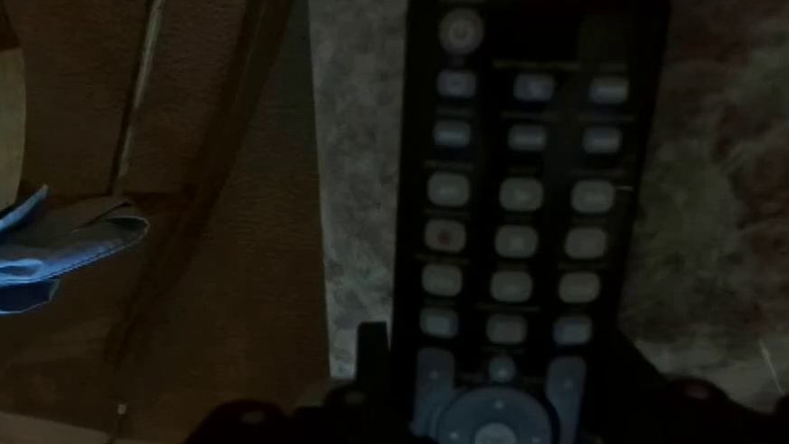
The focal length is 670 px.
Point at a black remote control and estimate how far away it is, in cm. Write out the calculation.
Location: (537, 16)
Endpoints: (398, 204), (629, 232)
Span in pixels = √((629 - 398)² + (232 - 204)²) = 233 px
Real span ≈ 4.6 cm
Distance = focal length · real span / span in pixels = 670 · 4.6 / 233 = 13.2 cm
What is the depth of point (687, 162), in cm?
14.7
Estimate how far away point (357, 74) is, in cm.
16.3
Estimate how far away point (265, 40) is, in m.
0.732
